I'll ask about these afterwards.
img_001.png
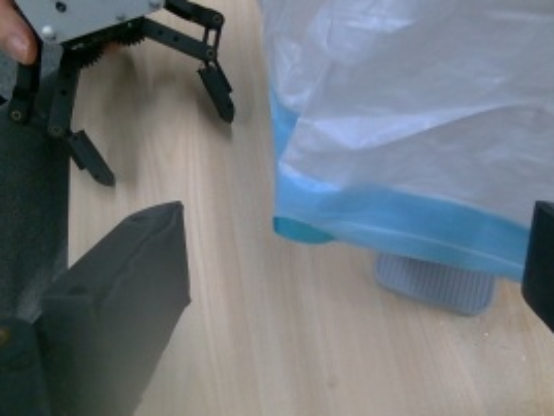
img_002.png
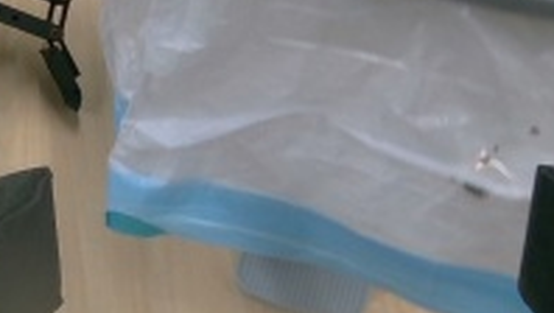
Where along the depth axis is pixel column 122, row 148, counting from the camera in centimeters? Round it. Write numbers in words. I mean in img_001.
Thirty-three centimetres.
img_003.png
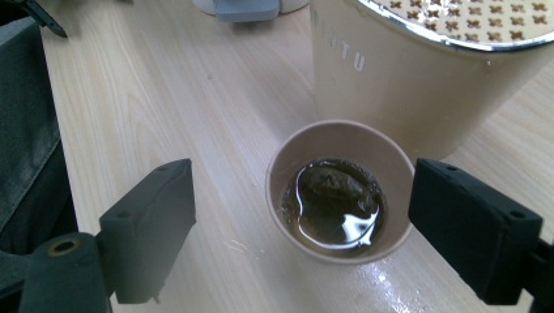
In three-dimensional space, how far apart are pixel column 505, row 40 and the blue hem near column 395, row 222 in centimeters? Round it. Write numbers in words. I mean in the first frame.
Six centimetres.
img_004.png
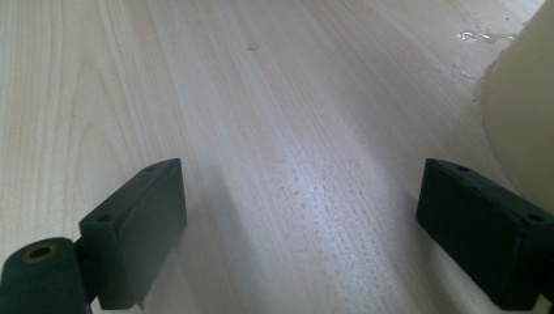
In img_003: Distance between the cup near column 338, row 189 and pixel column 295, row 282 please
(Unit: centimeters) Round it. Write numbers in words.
Eight centimetres.
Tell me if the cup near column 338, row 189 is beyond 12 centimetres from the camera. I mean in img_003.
Yes.
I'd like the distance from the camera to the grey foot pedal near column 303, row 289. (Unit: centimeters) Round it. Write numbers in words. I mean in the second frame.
Thirty centimetres.
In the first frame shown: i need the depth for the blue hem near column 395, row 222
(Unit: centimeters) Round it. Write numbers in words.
Thirteen centimetres.
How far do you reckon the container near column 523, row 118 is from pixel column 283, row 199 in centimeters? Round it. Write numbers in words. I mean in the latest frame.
Nine centimetres.
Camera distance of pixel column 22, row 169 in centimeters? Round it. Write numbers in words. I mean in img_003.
Thirty-six centimetres.
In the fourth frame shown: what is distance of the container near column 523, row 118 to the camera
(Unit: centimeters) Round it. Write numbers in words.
Ten centimetres.
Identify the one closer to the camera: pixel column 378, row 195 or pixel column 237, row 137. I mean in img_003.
Pixel column 378, row 195.
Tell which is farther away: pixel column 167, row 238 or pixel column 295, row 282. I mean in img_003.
Pixel column 295, row 282.
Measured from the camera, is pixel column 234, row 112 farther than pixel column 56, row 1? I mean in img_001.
Yes.
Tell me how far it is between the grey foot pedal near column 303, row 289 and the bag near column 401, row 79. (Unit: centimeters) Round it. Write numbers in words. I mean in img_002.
Eighteen centimetres.
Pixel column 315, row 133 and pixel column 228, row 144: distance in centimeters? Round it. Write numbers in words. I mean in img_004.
Four centimetres.
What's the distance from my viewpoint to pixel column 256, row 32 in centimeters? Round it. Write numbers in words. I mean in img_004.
Fifteen centimetres.
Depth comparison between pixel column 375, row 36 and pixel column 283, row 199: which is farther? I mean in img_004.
Pixel column 375, row 36.
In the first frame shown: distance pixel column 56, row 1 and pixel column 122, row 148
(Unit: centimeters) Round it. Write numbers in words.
Twelve centimetres.
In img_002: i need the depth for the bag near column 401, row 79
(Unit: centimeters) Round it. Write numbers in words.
Fourteen centimetres.
